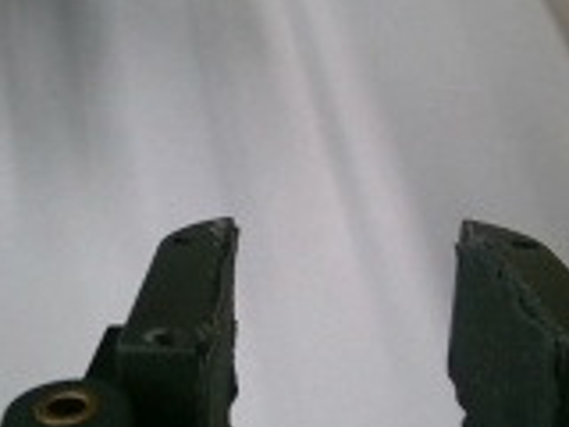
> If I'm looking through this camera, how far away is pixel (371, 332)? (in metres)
From the viewpoint of this photo, pixel (371, 332) is 0.266 metres away.
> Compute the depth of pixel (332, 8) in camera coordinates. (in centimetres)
Pixel (332, 8) sits 33.6 centimetres from the camera.
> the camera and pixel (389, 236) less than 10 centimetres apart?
no
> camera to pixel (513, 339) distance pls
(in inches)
Pixel (513, 339) lies at roughly 3.3 inches from the camera.
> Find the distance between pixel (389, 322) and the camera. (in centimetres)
In this image, the depth of pixel (389, 322) is roughly 26.7 centimetres.
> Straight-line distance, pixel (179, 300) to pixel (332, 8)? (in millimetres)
The 3D distance between pixel (179, 300) and pixel (332, 8) comes to 274 millimetres.
